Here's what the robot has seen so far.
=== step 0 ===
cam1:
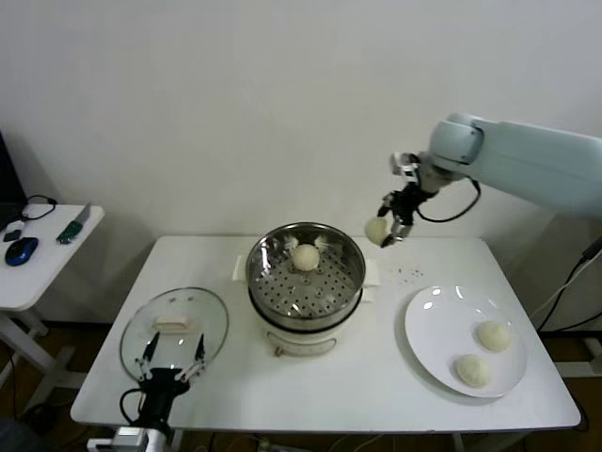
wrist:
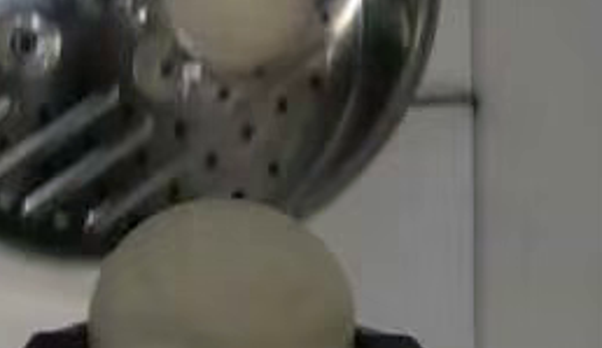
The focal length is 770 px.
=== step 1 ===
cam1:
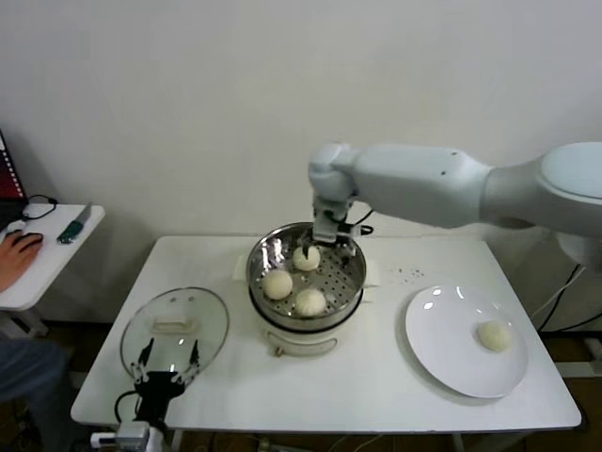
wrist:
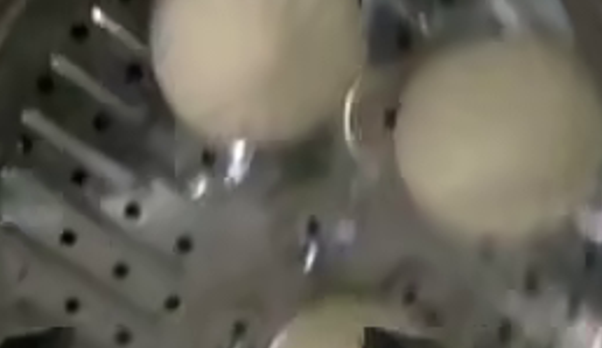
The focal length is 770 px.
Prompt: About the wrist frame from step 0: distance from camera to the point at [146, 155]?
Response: 0.38 m

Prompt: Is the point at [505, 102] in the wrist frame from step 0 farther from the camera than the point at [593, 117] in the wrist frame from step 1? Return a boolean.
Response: true

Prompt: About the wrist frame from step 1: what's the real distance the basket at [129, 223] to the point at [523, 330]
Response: 0.17 m

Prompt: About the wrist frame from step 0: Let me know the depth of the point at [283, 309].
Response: 0.21 m

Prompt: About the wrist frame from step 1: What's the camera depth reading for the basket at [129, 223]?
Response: 0.30 m

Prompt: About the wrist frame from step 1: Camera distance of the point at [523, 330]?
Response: 0.34 m

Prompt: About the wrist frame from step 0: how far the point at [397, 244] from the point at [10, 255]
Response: 0.33 m

